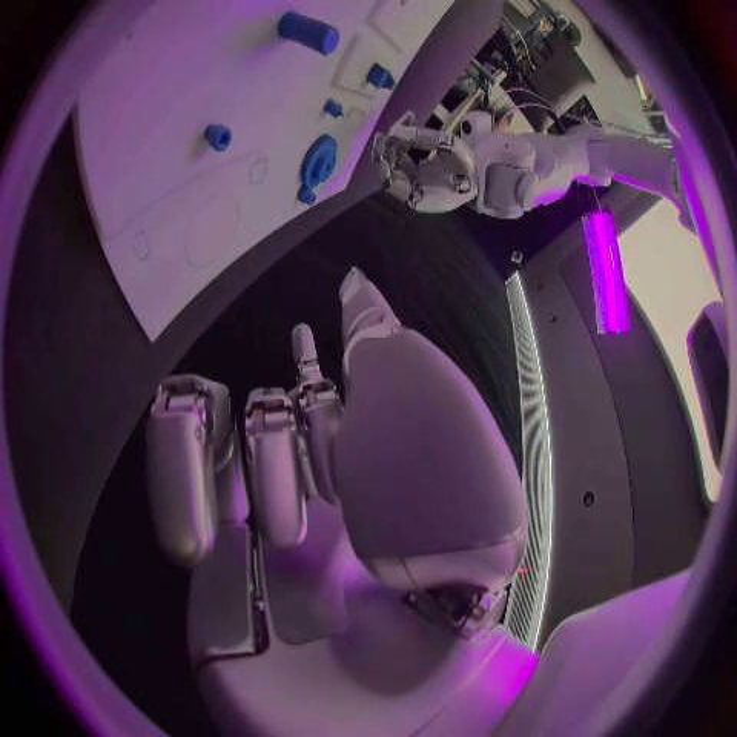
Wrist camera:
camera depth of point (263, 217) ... 20.1 centimeters
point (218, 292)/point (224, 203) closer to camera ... Point (224, 203)
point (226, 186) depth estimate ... 12.4 centimeters
